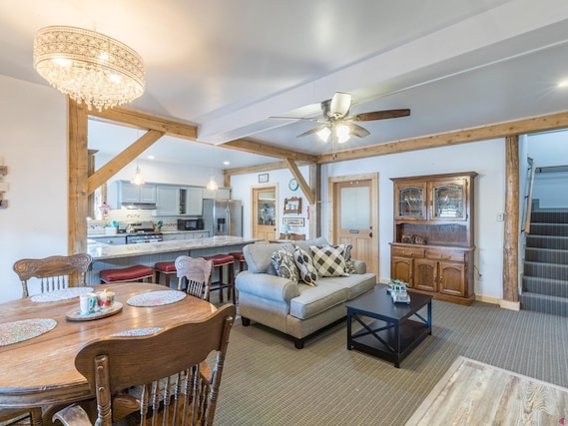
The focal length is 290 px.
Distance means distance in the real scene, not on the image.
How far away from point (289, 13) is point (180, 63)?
3.55ft

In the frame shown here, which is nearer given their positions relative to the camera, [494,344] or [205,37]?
[205,37]

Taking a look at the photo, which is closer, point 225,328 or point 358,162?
point 225,328

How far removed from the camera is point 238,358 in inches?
105

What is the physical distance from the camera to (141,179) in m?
4.62

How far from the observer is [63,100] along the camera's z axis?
2.92 m

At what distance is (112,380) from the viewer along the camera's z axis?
78cm

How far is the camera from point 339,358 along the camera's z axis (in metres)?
2.70

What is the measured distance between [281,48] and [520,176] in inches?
160

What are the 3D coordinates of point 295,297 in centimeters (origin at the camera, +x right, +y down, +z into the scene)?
(12, 89, 299)

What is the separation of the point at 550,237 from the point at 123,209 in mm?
7980

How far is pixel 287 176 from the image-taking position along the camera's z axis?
22.6 feet

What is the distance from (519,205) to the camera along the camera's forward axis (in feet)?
13.4

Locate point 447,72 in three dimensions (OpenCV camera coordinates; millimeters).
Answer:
(1194, -1028, 2112)

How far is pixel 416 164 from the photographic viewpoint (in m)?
5.03

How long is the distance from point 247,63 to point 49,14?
1342mm

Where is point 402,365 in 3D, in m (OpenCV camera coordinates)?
(1.06, 1.37, 2.58)

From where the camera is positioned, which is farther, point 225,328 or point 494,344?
point 494,344

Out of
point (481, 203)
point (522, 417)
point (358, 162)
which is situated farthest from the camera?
point (358, 162)

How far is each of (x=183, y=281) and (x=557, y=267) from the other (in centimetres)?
512

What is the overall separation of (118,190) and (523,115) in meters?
6.96

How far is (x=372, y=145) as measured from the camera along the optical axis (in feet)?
17.2

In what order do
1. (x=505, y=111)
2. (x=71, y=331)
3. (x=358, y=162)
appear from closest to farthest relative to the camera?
(x=71, y=331) → (x=505, y=111) → (x=358, y=162)
